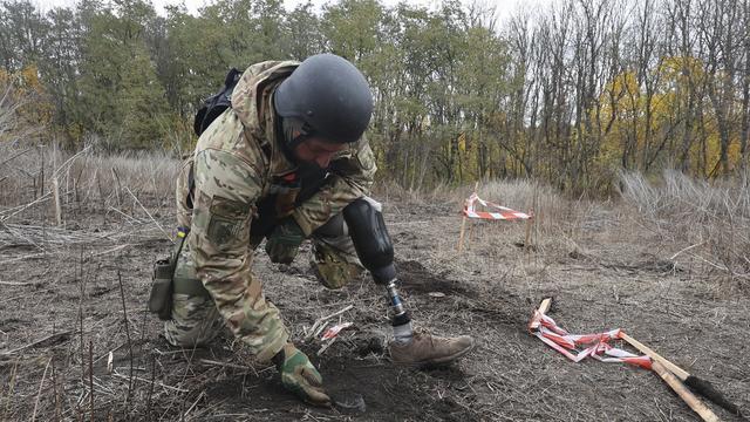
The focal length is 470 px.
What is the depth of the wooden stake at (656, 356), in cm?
241.4
